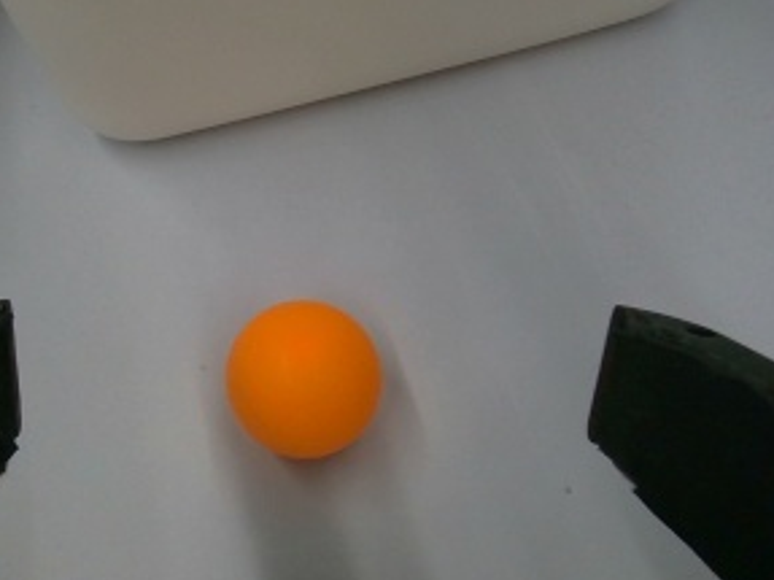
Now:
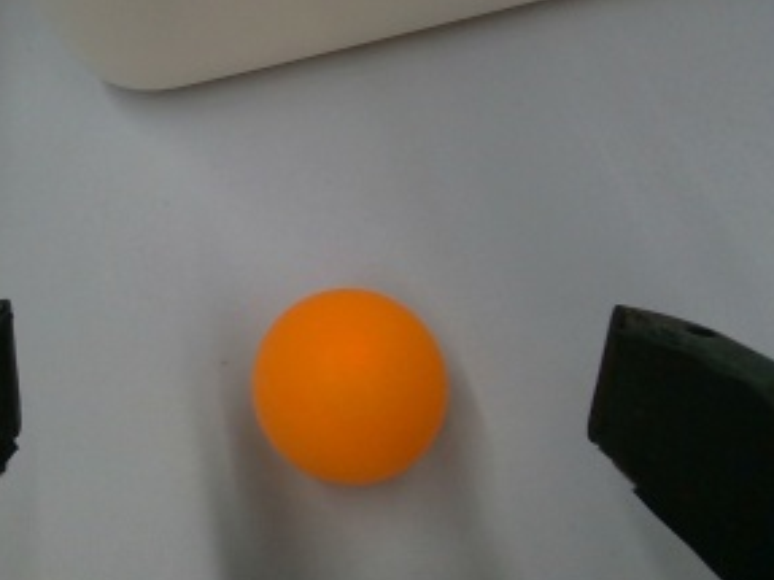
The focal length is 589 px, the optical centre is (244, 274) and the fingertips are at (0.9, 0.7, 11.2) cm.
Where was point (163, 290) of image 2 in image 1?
[150, 307]
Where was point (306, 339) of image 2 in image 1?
[268, 339]
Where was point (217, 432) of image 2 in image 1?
[197, 428]
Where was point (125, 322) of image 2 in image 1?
[118, 335]
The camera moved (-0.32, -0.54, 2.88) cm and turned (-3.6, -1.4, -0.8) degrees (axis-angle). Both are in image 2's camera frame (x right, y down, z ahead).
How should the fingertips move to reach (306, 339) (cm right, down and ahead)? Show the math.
Same point in image 1: (268, 339)
Lens distortion: small
Corrected for the turn = (268, 339) rotated by (3.6, 1.4, 0.8) degrees = (282, 302)
Disparity in y = 302 - 339 = -37 px
Pixels from centre = 302 - 274 = 28 px
Depth = (focal length · move down - pixels from centre · move ahead) / disparity = (589 · (-0.54) - 28 · 2.88) / (-37) = (-318.06 - 80.64) / (-37) = -398.7 / (-37) = 10.8 cm
Right of the camera = (x - centre x) · depth / focal length = (306 - 244) · 10.8 / 589 = 1.1 cm
Down from the camera = (y - centre y) · depth / focal length = (339 - 274) · 10.8 / 589 = 1.2 cm
Offset = (right, down, depth) - fingertips = (1.1, 1.2, 10.8) - (0.9, 0.7, 11.2) = (0.2, 0.5, -0.4) cm
Would closing now pinch that exact spot? yes
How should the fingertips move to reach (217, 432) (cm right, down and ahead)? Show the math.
Same point in image 1: (197, 428)
Lens distortion: small
Corrected for the turn = (197, 428) rotated by (3.6, 1.4, 0.8) degrees = (210, 388)
Disparity in y = 388 - 432 = -44 px
Pixels from centre = 388 - 274 = 114 px
Depth = (focal length · move down - pixels from centre · move ahead) / disparity = (589 · (-0.54) - 114 · 2.88) / (-44) = (-318.06 - 328.32) / (-44) = -646.38 / (-44) = 14.7 cm
Right of the camera = (x - centre x) · depth / focal length = (217 - 244) · 14.7 / 589 = -0.7 cm
Down from the camera = (y - centre y) · depth / focal length = (432 - 274) · 14.7 / 589 = 3.9 cm
Offset = (right, down, depth) - fingertips = (-0.7, 3.9, 14.7) - (0.9, 0.7, 11.2) = (-1.6, 3.2, 3.5) cm
Would closing now pinch that exact spot? no
